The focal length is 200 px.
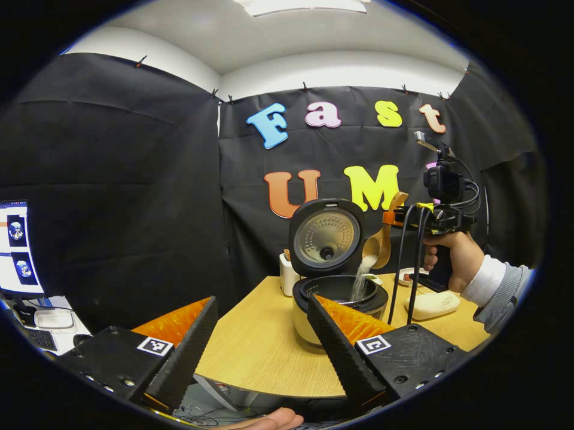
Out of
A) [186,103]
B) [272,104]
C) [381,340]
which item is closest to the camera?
[381,340]

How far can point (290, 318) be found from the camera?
52.6cm

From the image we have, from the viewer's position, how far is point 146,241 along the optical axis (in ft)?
2.099

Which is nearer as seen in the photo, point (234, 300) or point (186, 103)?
point (186, 103)

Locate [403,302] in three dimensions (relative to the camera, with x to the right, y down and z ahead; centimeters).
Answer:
(43.6, 35.3, 52.6)

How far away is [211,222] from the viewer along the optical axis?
1.007m

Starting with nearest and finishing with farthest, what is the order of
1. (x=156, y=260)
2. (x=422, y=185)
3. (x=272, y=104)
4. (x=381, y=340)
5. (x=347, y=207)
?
(x=381, y=340)
(x=347, y=207)
(x=156, y=260)
(x=422, y=185)
(x=272, y=104)

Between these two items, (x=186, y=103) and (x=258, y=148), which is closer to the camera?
(x=186, y=103)

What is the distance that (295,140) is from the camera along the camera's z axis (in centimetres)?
109.7

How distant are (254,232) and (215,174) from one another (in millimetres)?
457

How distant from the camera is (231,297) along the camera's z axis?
1.090 meters

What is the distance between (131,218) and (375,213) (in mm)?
1226

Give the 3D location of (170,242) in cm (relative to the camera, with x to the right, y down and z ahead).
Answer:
(-53.8, 14.4, 75.5)

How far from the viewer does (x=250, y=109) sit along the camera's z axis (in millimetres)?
1106

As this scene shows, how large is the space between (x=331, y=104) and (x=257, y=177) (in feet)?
2.489

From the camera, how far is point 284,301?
25.67 inches

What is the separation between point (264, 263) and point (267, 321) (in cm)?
60.0

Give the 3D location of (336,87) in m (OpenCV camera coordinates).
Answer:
(0.378, -1.017, 1.024)

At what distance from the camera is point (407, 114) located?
37.31 inches

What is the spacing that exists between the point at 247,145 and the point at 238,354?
119.8 cm

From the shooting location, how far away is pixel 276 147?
3.653 ft

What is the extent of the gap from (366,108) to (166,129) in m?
1.214

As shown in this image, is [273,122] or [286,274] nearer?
[286,274]
